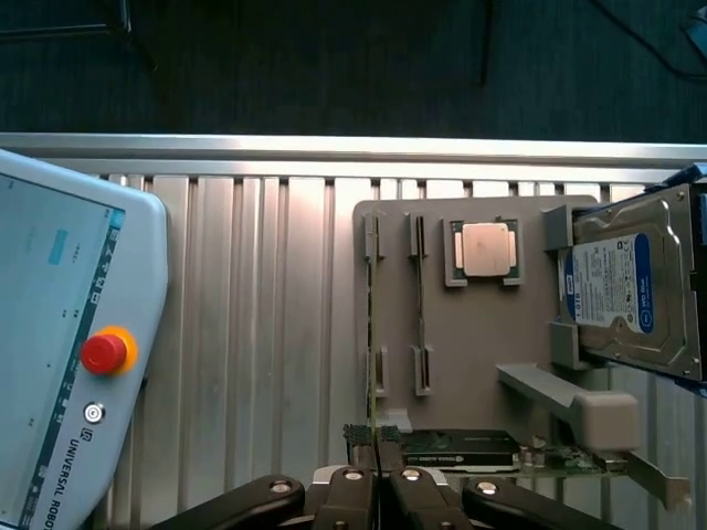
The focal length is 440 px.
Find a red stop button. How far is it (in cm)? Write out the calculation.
Pixel: (104, 352)
Edges: (80, 354), (126, 354)
Apparent span = 126 - 80 = 46 px
Physical span: about 3.2 cm
Depth = focal length * physical span / apparent span = 440 * 3.2 / 46 = 30.6 cm
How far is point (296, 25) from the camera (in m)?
1.26
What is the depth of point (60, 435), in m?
0.34
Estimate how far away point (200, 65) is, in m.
1.24
